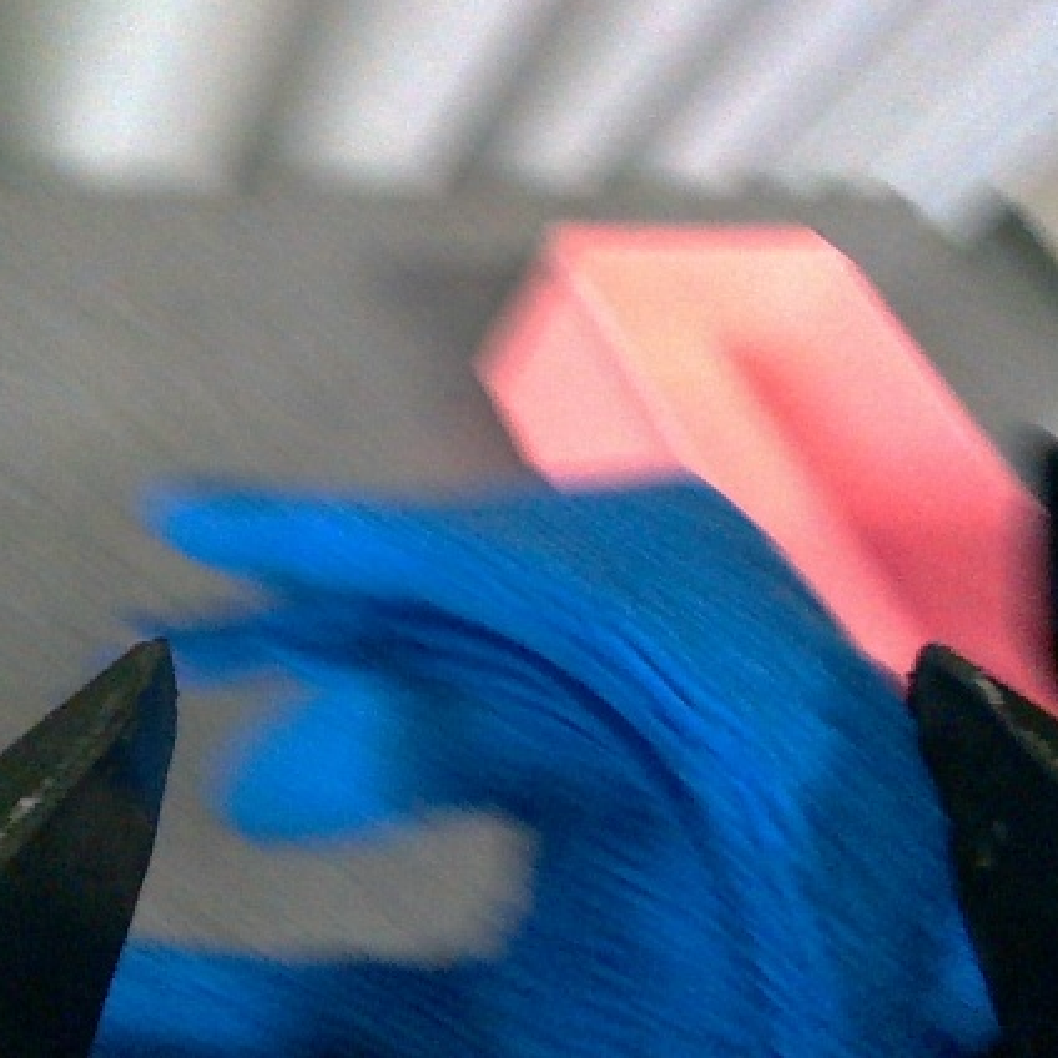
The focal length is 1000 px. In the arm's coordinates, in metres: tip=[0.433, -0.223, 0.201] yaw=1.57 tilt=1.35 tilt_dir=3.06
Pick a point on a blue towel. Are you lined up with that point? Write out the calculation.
Blue towel: at (607, 669)
Going straight down, the gripper lands at: (525, 683)
Error right in the picture ≈ 0.006 m
Error up in the picture ≈ -0.001 m
Picture right, in the arm's axes = (cos(yaw), sin(yaw)) = (cos(1.57), sin(1.57)) = (0.001, 1.000)
Picture up, in the arm's axes = (-sin(yaw), cos(yaw)) = (-1.000, 0.001)
Move = error right × picture right + error up × picture up = 0.006 × (0.001, 1.000) + (-0.001) × (-1.000, 0.001) = (0.001, 0.006) m
New position = tip + move = (0.433, -0.223) + (0.001, 0.006) = (0.434, -0.217) m
Distance to move = √(0.001² + 0.006²) = 0.006 m
Lined up (within 0.02 m)? 0.006 < 0.02, so yes
